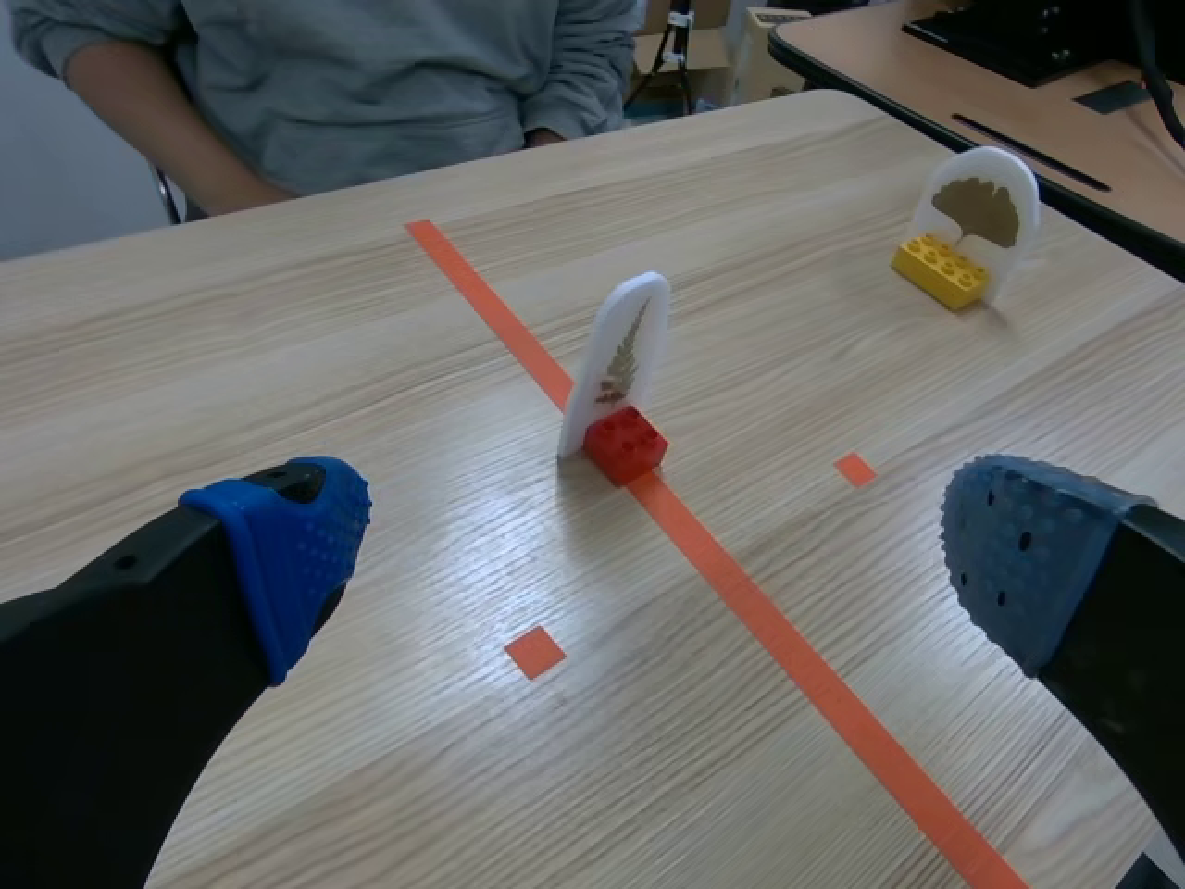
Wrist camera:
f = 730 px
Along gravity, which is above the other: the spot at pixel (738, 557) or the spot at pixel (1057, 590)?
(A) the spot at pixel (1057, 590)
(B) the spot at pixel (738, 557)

A

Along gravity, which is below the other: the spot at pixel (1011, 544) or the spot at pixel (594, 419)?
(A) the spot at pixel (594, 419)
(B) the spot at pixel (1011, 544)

A

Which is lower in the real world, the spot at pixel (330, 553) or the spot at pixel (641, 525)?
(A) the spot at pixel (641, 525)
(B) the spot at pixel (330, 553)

A

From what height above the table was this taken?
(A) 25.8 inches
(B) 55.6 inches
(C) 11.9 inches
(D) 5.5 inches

C

